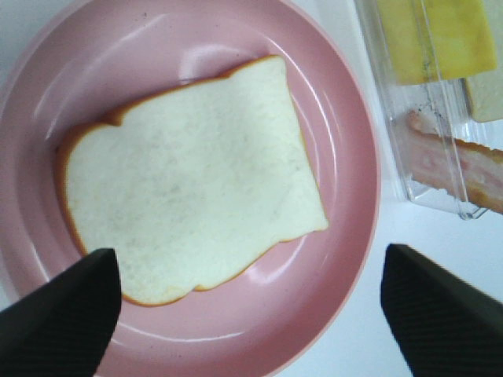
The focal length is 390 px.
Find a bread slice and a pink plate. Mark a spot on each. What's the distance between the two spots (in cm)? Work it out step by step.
Bread slice: pixel (201, 181), depth ≈ 18.9 cm
Pink plate: pixel (107, 53), depth ≈ 18.1 cm
Gap in the image plane ≈ 7.3 cm
Depth gap = 18.9 - 18.1 = 0.8 cm
Distance = √(gap in the image plane² + depth gap²) = √(7.3² + 0.8²) = 7.3 cm
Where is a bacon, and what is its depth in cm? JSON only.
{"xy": [481, 162], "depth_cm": 24.1}
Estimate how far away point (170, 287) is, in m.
0.186
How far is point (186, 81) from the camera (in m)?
0.205
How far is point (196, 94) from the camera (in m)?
0.188
